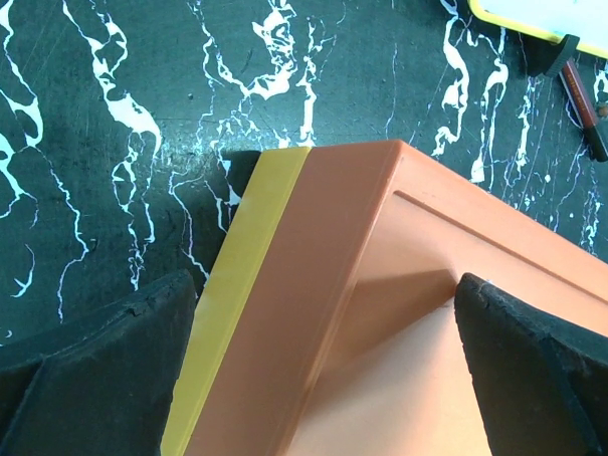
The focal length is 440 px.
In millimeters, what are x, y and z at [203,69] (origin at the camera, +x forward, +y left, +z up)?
(244, 56, 88)

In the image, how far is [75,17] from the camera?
0.718ft

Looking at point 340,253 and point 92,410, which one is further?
point 340,253

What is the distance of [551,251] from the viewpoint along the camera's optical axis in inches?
6.19

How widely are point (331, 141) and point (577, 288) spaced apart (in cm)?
16.6

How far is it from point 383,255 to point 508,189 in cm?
25.7

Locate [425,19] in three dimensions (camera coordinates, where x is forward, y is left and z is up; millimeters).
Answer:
(292, -84, 143)

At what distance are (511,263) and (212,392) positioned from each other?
124 mm

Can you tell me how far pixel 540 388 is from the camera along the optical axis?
0.087 m

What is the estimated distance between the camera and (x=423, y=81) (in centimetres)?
29.8

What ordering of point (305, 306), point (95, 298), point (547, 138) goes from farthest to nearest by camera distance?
point (547, 138)
point (95, 298)
point (305, 306)

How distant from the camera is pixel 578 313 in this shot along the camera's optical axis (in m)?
0.170

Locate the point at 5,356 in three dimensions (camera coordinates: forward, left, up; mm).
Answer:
(79, 53, -23)

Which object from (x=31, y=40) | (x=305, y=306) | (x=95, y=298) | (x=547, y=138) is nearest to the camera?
(x=305, y=306)

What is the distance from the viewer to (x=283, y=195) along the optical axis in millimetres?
184

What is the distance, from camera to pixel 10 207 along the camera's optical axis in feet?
0.724

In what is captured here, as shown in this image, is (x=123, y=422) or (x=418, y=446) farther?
(x=418, y=446)

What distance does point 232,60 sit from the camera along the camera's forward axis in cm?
24.9

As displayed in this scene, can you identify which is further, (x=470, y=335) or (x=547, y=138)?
(x=547, y=138)

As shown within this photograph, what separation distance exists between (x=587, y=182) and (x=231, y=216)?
1.066 ft

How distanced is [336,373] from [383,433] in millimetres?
30

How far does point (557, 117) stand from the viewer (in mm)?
353
